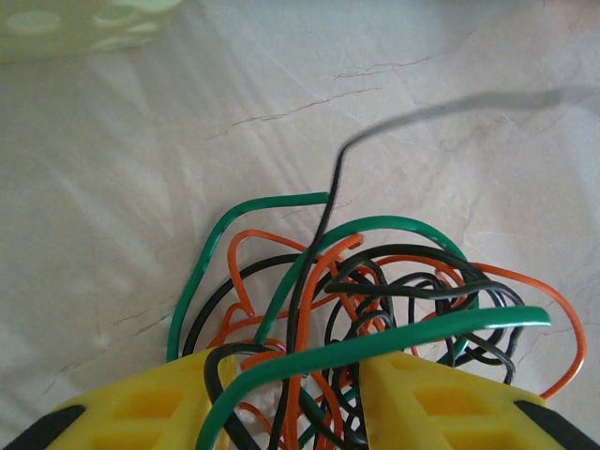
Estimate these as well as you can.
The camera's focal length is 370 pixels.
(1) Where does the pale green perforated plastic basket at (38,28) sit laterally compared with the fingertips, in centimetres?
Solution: left by 5.0 centimetres
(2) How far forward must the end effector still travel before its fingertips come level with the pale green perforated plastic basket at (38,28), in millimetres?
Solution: approx. 12 millimetres
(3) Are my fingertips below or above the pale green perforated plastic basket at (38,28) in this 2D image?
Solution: below
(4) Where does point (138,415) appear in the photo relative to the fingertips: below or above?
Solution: below
